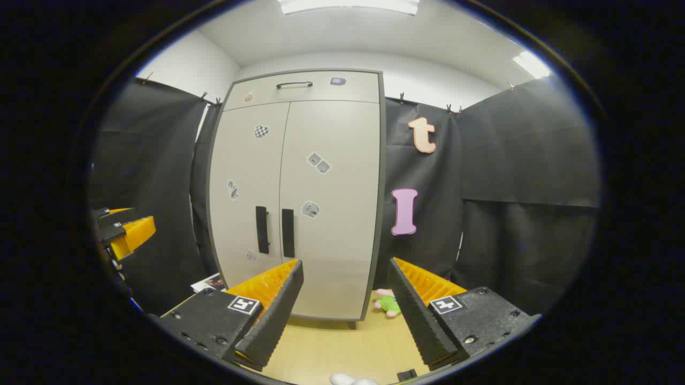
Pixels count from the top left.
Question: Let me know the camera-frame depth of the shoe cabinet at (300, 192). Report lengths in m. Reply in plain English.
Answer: From the viewpoint of this photo, the shoe cabinet at (300, 192) is 0.434 m away.

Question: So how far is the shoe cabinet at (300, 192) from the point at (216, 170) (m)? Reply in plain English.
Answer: As the crow flies, the shoe cabinet at (300, 192) to the point at (216, 170) is 0.292 m.

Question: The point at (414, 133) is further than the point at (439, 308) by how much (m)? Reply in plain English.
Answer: Compared with the point at (439, 308), the point at (414, 133) is farther from the lens by 0.933 m.

